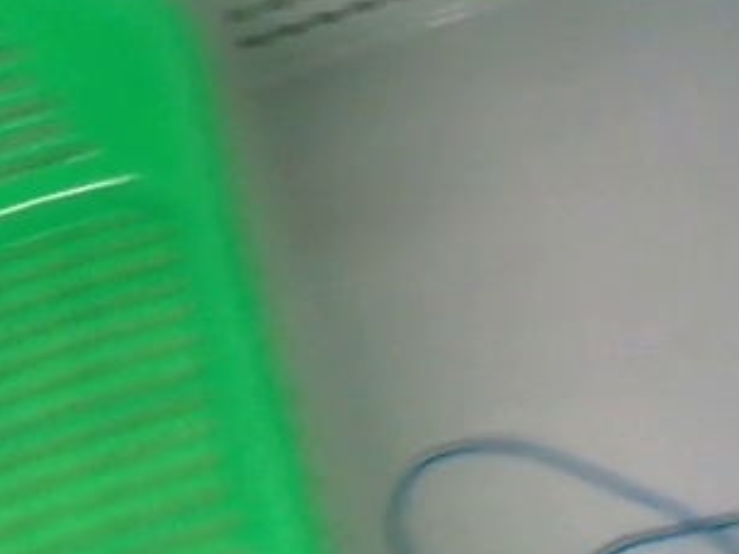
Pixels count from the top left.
What's the depth of the surface at (718, 528) in this frame? (Unit: mm) Roughly is fine. Roughly 298 millimetres.
What's the depth of the surface at (531, 71) in this frame? (Unit: mm) Roughly is fine. Roughly 378 millimetres.
What's the depth of the surface at (526, 149) in this frame? (Unit: mm) Roughly is fine. Roughly 366 millimetres.
What's the depth of the surface at (275, 433) in this frame? (Unit: mm) Roughly is fine. Roughly 240 millimetres.
What's the depth of the surface at (460, 183) in this frame? (Unit: mm) Roughly is fine. Roughly 366 millimetres.
What's the depth of the surface at (642, 314) in this frame? (Unit: mm) Roughly is fine. Roughly 331 millimetres.
Checking: how far is the surface at (642, 314) from the surface at (718, 528)? (Unit: mm) Roughly is fine. They're about 79 millimetres apart.
